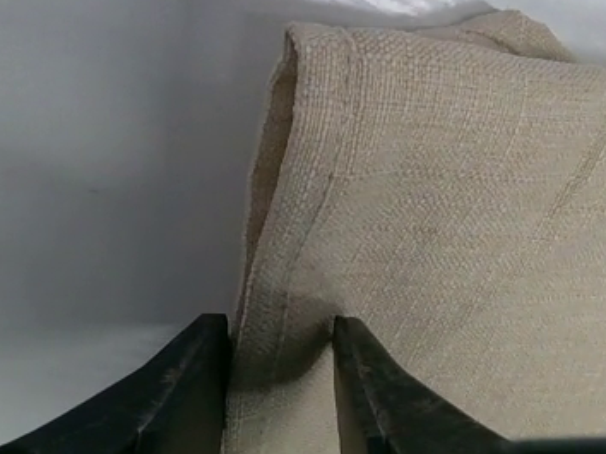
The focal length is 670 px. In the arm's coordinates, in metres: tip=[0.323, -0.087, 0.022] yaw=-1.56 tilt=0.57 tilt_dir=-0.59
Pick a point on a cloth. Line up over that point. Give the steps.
Cloth: pixel (588, 249)
Spot straight below the gripper: (279, 327)
Offset right in the picture ≈ 0.085 m
Offset up in the picture ≈ 0.004 m
Picture right, in the arm's axes = (cos(yaw), sin(yaw)) = (cos(-1.56), sin(-1.56)) = (0.011, -1.000)
Picture up, in the arm's axes = (-sin(yaw), cos(yaw)) = (1.000, 0.011)
Move = offset right * picture right + offset up * picture up = 0.085 * (0.011, -1.000) + 0.004 * (1.000, 0.011) = (0.005, -0.085) m
Target = tip + move = (0.323, -0.087) + (0.005, -0.085) = (0.328, -0.172) m
Distance to move = sqrt(0.005^2 + (-0.085)^2) = 0.085 m
Lined up before moving (within 0.02 m)? 0.085 >= 0.02, so no
